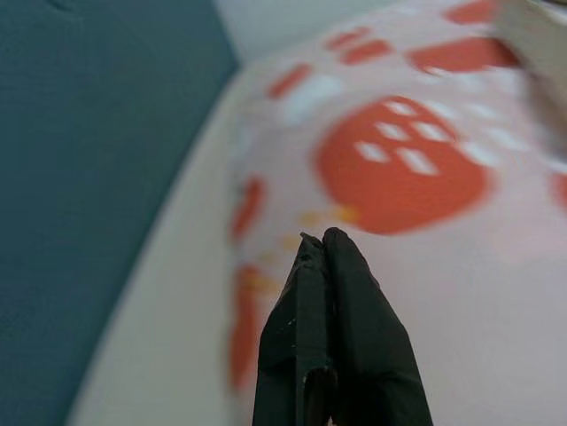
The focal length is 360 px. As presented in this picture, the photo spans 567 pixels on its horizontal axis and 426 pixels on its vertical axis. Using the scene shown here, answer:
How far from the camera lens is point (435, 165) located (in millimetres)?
201

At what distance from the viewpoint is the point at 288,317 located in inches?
2.68

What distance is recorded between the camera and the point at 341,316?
0.070m

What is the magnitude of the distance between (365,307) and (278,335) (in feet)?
0.057

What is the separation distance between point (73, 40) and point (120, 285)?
25.7 centimetres

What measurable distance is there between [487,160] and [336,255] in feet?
0.507

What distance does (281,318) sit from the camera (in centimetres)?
7.0

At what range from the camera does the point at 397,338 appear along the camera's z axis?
64 millimetres

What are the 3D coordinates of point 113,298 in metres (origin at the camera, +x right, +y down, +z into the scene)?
(-0.182, 0.092, 0.382)

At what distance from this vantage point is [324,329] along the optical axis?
0.068m

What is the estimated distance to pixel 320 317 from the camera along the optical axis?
69 millimetres

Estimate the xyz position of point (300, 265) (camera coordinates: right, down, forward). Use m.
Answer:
(0.003, 0.012, 0.080)

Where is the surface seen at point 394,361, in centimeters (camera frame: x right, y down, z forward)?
(1.8, 2.5, 6.1)

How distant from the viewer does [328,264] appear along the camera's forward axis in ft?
0.269

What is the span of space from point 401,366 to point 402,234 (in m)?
0.127

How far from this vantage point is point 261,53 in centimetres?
90.9

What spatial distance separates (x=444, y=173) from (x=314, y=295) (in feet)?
0.497
